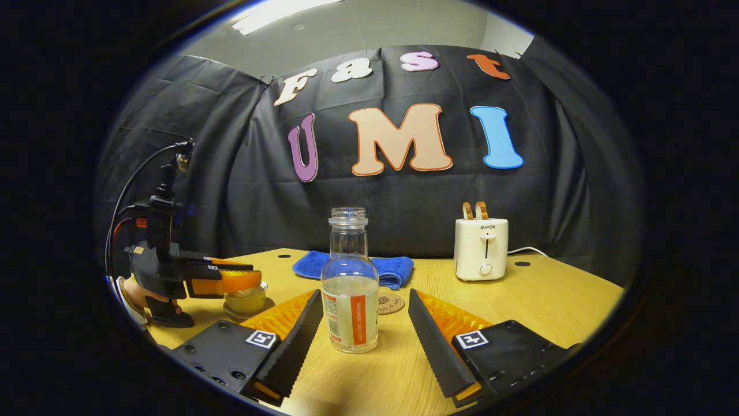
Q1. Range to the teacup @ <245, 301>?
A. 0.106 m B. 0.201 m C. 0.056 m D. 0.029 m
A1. B.

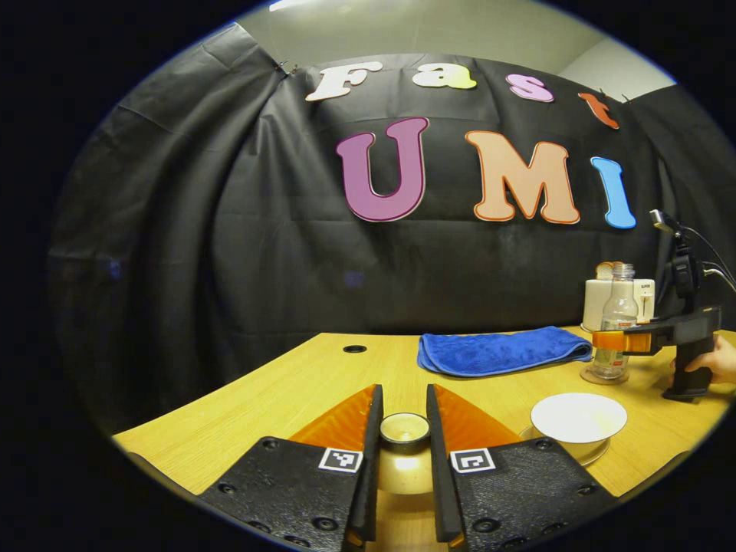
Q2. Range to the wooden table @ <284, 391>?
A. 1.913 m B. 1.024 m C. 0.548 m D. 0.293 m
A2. D.

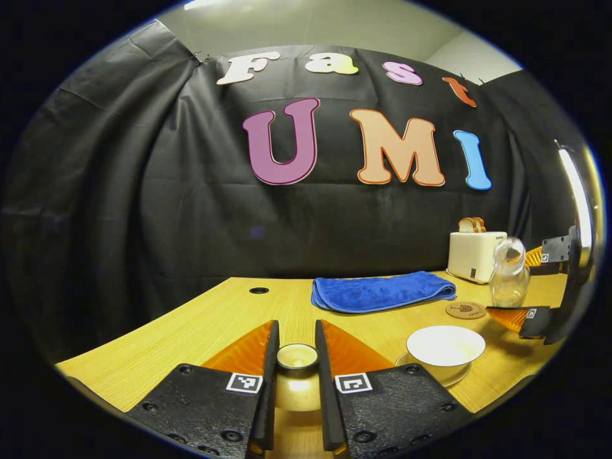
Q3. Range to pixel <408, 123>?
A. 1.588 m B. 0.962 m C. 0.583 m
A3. C.

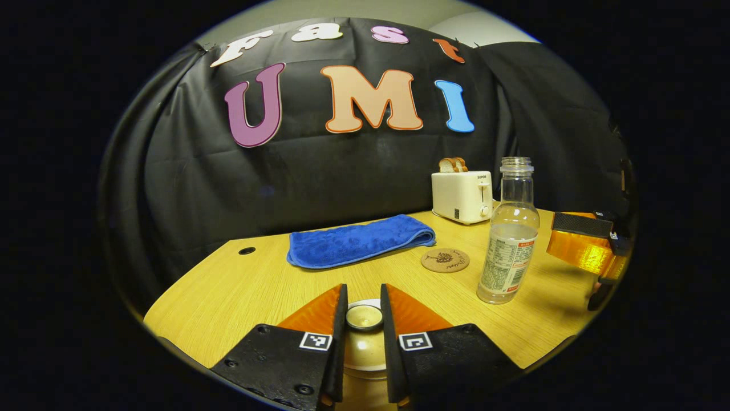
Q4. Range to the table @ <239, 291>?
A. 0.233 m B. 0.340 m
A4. A.

